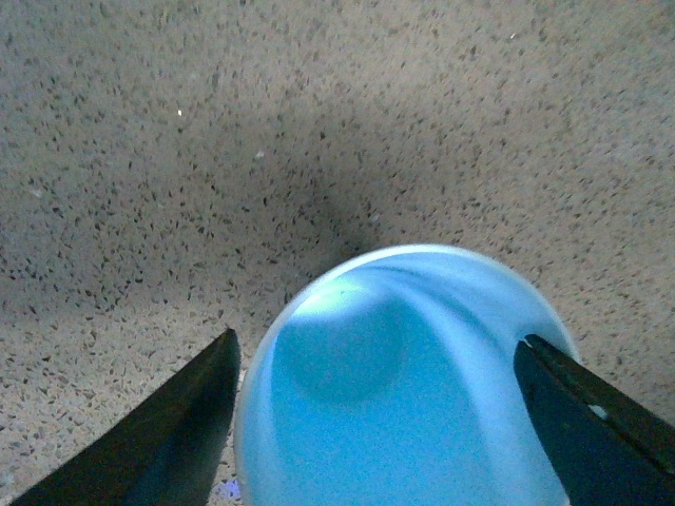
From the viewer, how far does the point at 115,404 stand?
0.502 ft

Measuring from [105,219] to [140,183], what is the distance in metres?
0.018

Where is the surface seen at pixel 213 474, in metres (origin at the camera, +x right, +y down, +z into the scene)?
(-0.026, 0.045, 0.087)

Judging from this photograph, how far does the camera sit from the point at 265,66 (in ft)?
0.550

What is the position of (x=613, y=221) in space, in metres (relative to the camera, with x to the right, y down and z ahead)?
(0.126, -0.017, 0.191)

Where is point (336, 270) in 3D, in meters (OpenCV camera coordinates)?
(0.000, 0.002, 0.090)

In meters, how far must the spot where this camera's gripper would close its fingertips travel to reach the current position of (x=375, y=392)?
0.072

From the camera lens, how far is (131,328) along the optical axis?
15.5cm

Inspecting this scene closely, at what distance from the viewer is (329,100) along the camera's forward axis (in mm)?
171

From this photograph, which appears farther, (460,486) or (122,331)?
(122,331)

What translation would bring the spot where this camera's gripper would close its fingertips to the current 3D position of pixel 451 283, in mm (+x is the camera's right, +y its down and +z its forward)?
(23, -15, 16)

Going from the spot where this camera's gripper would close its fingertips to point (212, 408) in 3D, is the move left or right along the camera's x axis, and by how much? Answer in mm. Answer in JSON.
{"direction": "left", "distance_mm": 34}

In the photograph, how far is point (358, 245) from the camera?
17.0 centimetres

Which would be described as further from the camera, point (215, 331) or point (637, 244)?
point (637, 244)

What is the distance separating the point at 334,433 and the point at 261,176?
100 mm

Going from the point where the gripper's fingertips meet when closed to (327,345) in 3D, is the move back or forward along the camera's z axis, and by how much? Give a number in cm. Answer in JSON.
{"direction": "forward", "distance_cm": 6.6}

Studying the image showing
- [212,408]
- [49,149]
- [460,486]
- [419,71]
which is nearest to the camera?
[212,408]

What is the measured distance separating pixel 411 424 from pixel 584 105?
6.32 inches

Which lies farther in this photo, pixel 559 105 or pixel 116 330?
pixel 559 105

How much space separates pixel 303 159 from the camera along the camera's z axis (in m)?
0.168

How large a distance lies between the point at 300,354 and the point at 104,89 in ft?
0.411

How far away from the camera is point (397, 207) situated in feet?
0.569

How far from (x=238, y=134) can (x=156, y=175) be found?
0.115 ft

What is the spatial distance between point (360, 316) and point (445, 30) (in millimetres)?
128

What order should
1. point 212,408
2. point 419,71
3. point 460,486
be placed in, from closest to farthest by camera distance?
point 212,408
point 460,486
point 419,71

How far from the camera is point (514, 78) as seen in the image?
0.606 ft

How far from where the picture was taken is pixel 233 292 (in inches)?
6.36
